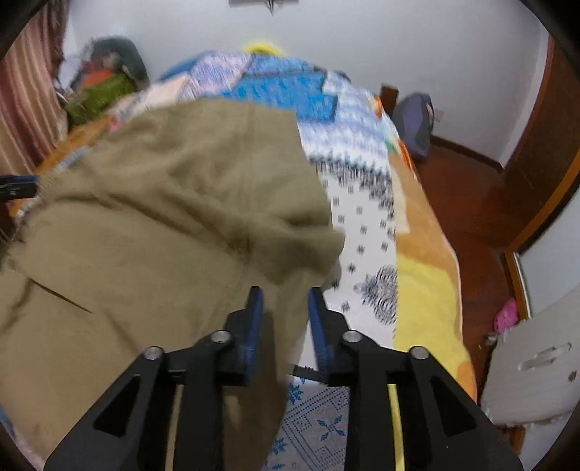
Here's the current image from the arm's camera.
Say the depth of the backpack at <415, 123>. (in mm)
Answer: 1027mm
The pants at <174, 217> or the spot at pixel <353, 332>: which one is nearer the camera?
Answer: the spot at pixel <353, 332>
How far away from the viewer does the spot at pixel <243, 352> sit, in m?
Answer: 0.071m
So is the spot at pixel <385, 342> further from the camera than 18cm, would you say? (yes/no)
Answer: no
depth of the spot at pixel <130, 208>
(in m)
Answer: 0.160m
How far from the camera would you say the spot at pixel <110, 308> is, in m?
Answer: 0.110m
